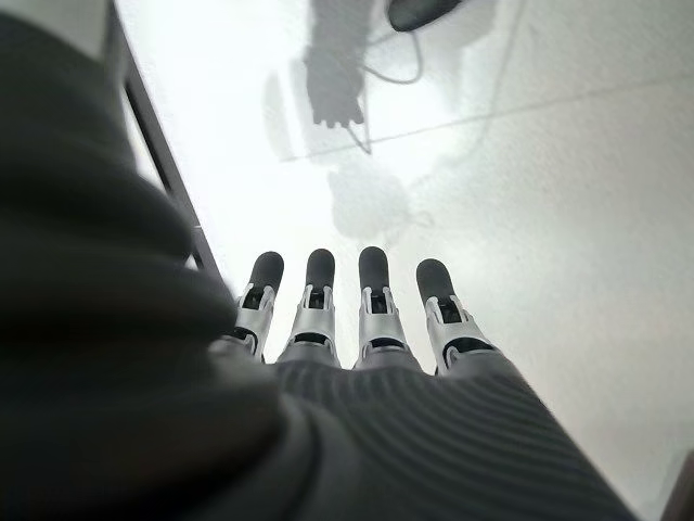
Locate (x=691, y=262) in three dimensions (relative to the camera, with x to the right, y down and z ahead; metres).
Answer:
(0.630, -0.005, 0.531)

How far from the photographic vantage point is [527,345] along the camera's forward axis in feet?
2.173

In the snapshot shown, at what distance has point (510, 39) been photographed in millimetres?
456

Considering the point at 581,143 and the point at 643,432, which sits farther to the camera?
the point at 643,432

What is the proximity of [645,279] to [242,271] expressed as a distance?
2.456 ft

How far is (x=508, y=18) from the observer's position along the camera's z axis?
0.447m

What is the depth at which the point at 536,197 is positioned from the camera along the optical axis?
53.7cm

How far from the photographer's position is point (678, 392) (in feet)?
2.110

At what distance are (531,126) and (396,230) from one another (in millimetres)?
259

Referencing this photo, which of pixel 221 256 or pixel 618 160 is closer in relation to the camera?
pixel 618 160

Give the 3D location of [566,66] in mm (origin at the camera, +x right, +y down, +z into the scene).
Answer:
(353, -283, 456)

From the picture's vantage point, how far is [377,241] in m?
0.617

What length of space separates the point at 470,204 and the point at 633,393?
1.818ft

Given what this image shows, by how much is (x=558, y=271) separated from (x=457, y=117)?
0.335 metres

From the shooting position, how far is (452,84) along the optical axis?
49.2 centimetres

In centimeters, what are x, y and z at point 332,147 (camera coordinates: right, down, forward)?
(2.2, -20.3, 55.8)

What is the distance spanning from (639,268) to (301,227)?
0.598 metres

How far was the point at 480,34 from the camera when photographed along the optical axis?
0.460m

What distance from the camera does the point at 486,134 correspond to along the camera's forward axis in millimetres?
512

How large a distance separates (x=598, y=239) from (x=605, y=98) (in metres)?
0.224

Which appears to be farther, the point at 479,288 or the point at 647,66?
the point at 479,288
